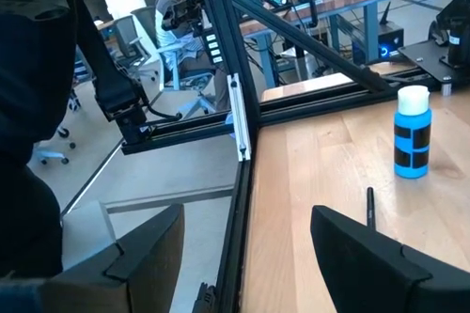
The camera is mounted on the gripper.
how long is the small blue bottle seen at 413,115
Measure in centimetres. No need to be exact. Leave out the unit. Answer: 10
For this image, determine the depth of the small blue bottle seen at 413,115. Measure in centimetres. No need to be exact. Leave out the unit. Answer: 31
